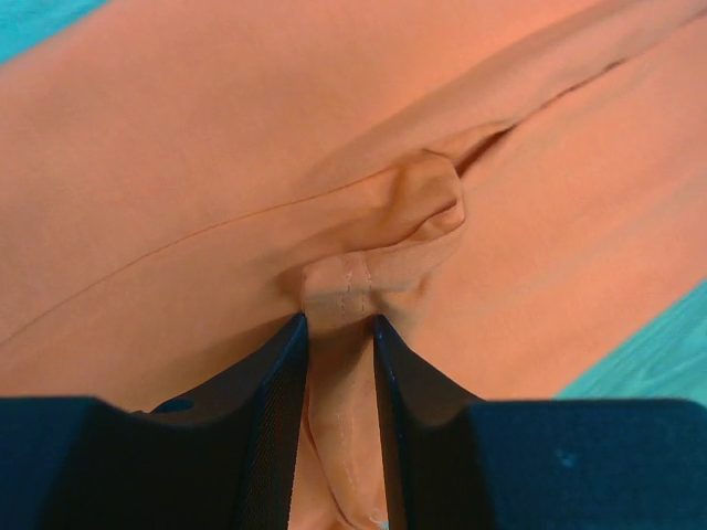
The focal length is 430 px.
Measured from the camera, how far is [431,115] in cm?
14.9

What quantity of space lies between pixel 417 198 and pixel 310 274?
45 millimetres

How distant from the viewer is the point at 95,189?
0.126 meters

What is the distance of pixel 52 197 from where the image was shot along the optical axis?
123mm

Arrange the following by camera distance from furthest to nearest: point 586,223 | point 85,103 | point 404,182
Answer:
point 586,223 > point 404,182 > point 85,103

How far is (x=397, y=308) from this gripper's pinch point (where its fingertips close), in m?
0.021

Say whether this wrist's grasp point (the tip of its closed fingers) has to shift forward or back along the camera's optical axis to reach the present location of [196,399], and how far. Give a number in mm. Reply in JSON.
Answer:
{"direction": "back", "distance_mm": 72}

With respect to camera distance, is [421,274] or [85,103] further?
[421,274]

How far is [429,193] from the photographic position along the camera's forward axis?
150mm

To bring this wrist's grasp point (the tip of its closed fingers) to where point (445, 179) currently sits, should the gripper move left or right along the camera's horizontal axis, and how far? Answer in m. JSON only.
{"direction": "right", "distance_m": 0.037}

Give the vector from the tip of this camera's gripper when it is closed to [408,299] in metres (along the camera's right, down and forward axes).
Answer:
(0.024, -0.006, 0.007)

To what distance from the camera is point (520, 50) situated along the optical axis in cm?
15.7

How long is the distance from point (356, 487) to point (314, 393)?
0.146ft

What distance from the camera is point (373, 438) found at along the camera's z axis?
166 mm

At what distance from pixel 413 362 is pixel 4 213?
12.0 cm

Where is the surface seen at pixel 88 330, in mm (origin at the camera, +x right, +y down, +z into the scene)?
(-83, 18, 133)

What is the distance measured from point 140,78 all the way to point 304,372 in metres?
0.099

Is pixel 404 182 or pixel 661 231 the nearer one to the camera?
pixel 404 182

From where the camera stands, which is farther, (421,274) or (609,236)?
(609,236)

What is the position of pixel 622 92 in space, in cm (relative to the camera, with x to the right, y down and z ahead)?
(11.1, -7.5, 17.8)

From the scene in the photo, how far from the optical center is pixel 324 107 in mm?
141

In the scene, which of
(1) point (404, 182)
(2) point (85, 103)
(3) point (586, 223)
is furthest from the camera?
(3) point (586, 223)

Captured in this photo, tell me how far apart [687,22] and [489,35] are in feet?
0.323

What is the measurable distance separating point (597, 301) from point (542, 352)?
1.42 inches

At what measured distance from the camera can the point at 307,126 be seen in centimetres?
14.0

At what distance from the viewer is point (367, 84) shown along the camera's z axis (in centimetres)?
14.4

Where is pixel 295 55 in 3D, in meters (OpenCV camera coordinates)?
(-0.019, -0.068, 0.136)
